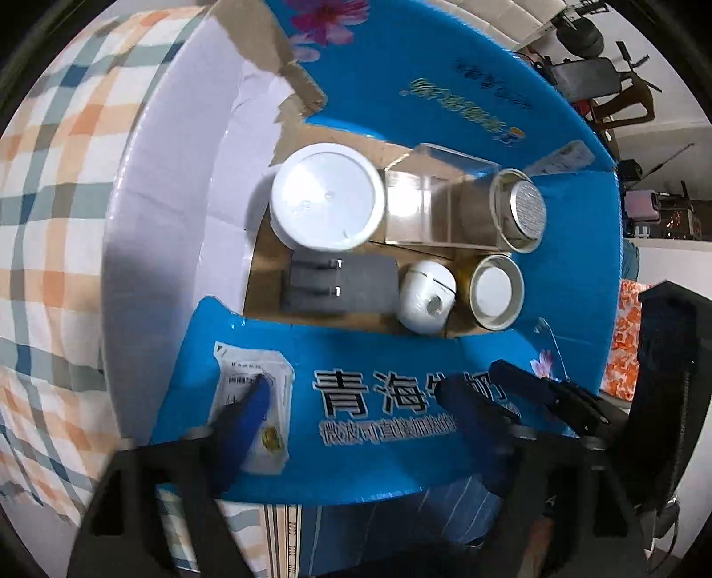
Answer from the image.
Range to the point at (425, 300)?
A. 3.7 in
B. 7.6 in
B. 7.6 in
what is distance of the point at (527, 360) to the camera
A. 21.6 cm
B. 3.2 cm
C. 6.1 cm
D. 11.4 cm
A. 21.6 cm
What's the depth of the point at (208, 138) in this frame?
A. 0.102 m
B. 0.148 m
A. 0.102 m
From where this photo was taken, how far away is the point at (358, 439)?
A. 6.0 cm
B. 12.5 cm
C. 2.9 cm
B. 12.5 cm
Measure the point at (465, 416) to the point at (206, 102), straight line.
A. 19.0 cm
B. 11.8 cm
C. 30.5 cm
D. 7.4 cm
A. 19.0 cm
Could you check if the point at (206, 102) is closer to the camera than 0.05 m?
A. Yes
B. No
B. No
